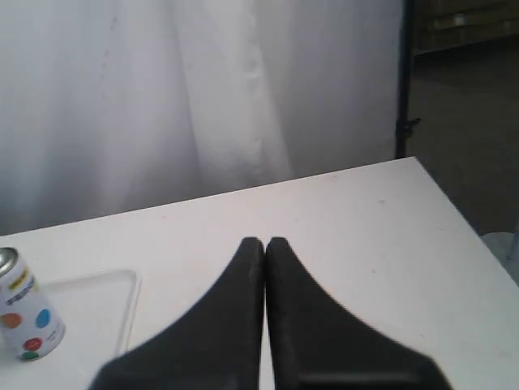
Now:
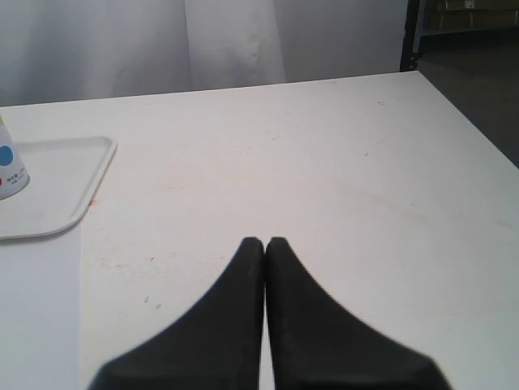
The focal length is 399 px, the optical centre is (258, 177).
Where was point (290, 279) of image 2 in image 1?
on the gripper
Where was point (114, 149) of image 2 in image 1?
[139, 282]
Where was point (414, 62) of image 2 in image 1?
[409, 129]
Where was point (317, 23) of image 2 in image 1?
[313, 112]
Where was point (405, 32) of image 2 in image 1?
[396, 109]
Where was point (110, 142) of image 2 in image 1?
[135, 275]
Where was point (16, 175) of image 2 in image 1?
[54, 331]
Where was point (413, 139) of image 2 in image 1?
[415, 250]
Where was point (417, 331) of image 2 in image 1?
out of view
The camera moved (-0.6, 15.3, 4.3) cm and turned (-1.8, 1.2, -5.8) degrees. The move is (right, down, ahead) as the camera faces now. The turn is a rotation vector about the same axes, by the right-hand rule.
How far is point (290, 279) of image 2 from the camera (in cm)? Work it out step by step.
Same point in image 1: it moves with the camera, so can't triangulate
Estimated depth: about 9.8 cm
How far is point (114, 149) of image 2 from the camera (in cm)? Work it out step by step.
Same point in image 1: (139, 282)
Lens distortion: small
Without the rotation = (139, 282) rotated by (1.8, -1.2, 5.8) degrees = (121, 256)
Parallax in y = 256 - 149 = 107 px
Pixels from centre = 256 - 177 = 79 px
Depth = (focal length * move down - pixels from centre * move ahead) / parallax = (399 * 15.3 - 79 * 4.3) / 107 = (6104.7 - 339.7) / 107 = 5765 / 107 = 53.9 cm
